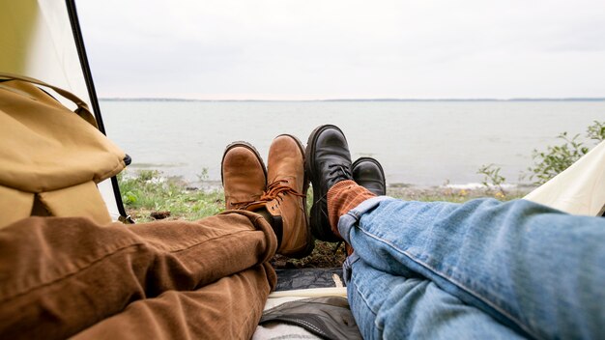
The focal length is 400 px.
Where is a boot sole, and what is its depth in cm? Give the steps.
Pixel: (306, 218)
Edges: (298, 138), (307, 254)
Span in the image = sqrt((307 - 298)^2 + (254 - 138)^2) = 116 px
Real span ≈ 26.0 cm
Distance from the camera = focal length * real span / span in the image = 400 * 26.0 / 116 = 89.7 cm
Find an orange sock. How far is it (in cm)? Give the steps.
Pixel: (344, 200)
Edges: (330, 225), (357, 184)
Span in the image = sqrt((357 - 330)^2 + (225 - 184)^2) = 49 px
Real span ≈ 9.8 cm
Distance from the camera = focal length * real span / span in the image = 400 * 9.8 / 49 = 80.0 cm
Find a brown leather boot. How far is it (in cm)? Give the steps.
Pixel: (287, 197)
Edges: (281, 135), (293, 256)
Span in the image = sqrt((293 - 281)^2 + (256 - 135)^2) = 122 px
Real span ≈ 28.6 cm
Distance from the camera = focal length * real span / span in the image = 400 * 28.6 / 122 = 93.8 cm
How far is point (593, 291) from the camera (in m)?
0.369
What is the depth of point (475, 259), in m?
0.442
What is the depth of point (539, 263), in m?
0.400
